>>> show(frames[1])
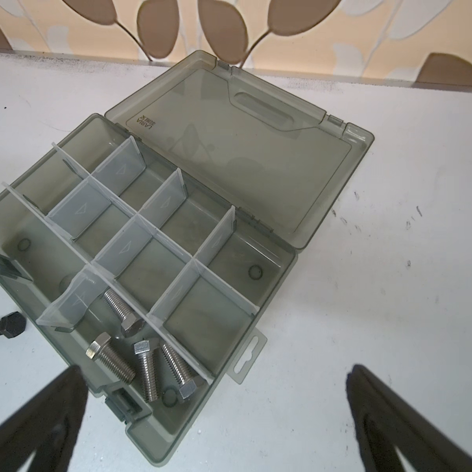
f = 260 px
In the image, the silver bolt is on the left.
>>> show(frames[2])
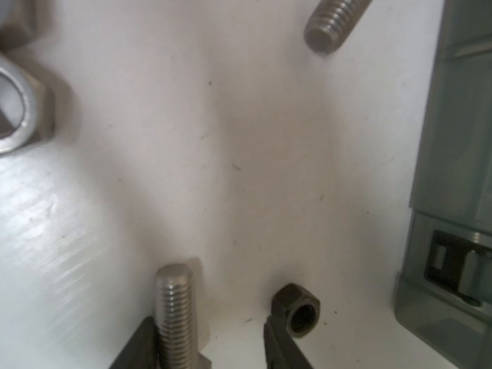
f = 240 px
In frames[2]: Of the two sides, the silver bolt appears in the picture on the right.
